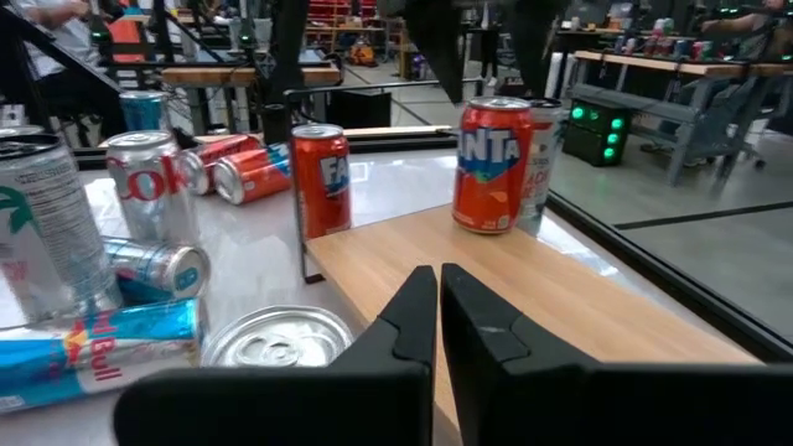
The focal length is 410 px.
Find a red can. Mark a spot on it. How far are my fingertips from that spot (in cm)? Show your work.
Where the fingertips would meet: at (434, 293), depth ≈ 10.9 cm
Red can: at (493, 144), depth ≈ 34.9 cm
Forward = object depth - fingertip depth = 34.9 - 10.9 = 24.0 cm
Right of the fingertips ≈ 7.4 cm
Down from the fingertips ≈ -8.7 cm
Distance = √(forward² + right² + down²) = √(24.0² + 7.4² + (-8.7)²) = 26.6 cm
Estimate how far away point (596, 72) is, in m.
4.018
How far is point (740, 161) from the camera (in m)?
3.777
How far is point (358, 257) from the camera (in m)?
0.352
